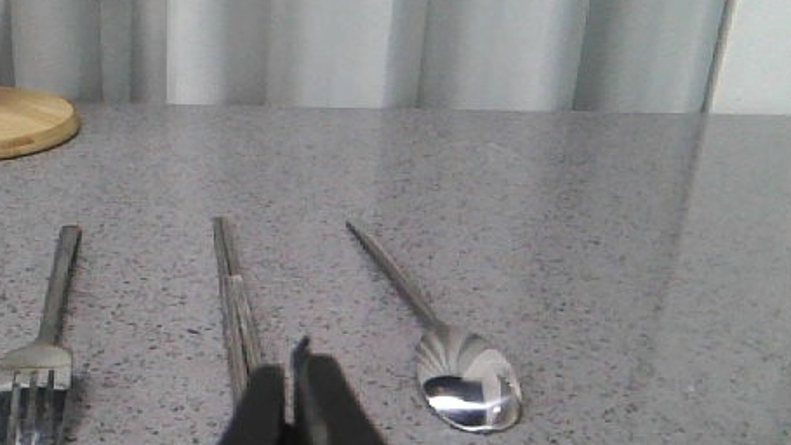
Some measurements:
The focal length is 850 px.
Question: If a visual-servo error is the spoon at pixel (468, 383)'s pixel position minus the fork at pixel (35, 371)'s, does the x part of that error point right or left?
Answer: Right.

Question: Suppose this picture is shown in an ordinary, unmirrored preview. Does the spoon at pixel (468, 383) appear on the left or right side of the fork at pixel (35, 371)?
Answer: Right.

